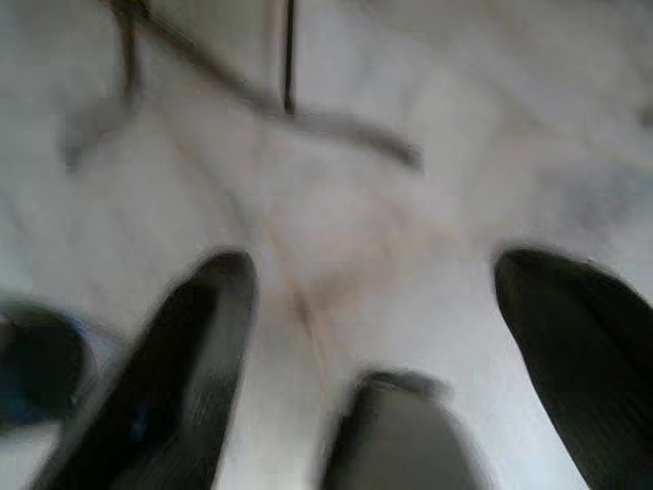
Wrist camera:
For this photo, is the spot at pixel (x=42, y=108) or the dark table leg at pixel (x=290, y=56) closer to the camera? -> dark table leg at pixel (x=290, y=56)
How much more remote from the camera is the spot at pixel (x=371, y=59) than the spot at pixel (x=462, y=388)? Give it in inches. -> 8.0
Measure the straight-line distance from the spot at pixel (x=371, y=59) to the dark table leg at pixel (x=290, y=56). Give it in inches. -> 8.7
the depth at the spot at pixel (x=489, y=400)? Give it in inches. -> 23.2
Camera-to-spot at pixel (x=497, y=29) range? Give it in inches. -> 31.9
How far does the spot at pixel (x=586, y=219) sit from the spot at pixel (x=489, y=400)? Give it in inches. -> 12.7
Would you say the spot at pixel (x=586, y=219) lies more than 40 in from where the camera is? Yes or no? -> No
